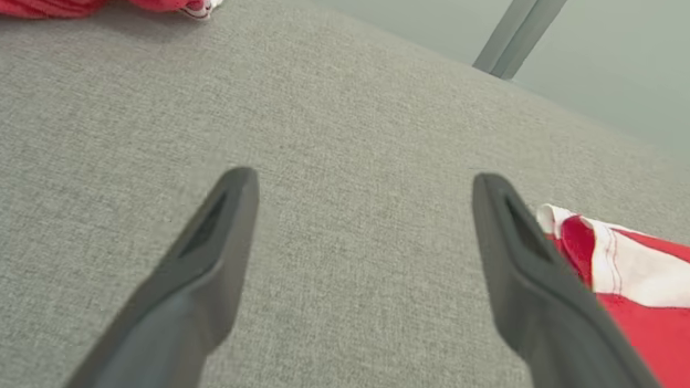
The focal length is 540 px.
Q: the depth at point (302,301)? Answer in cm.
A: Roughly 20.3 centimetres.
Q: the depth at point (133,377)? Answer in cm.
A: Roughly 6.5 centimetres.
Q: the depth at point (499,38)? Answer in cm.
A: Roughly 72.2 centimetres.
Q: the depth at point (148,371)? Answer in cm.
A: Roughly 6.6 centimetres.
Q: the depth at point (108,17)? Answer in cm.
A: Roughly 27.7 centimetres.
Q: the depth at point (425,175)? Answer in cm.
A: Roughly 28.4 centimetres.
